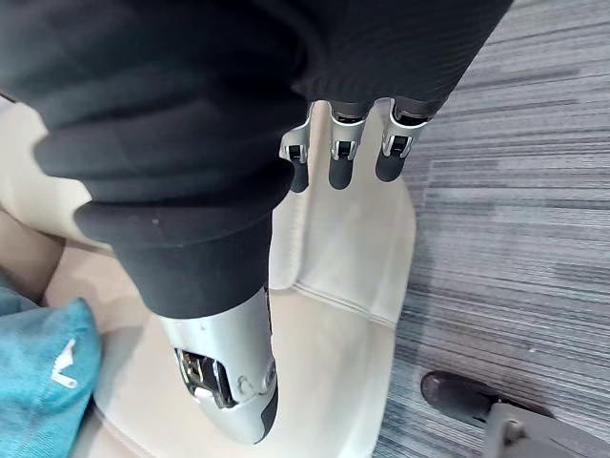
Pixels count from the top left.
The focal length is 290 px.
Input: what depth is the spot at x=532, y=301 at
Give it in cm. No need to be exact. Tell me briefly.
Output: Roughly 54 cm.
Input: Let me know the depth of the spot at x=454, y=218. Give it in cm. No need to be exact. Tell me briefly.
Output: Approximately 63 cm.
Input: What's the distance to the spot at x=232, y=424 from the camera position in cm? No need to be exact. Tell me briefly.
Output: 9 cm.
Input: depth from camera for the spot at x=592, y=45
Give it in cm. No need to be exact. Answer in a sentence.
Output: The spot at x=592, y=45 sits about 59 cm away.
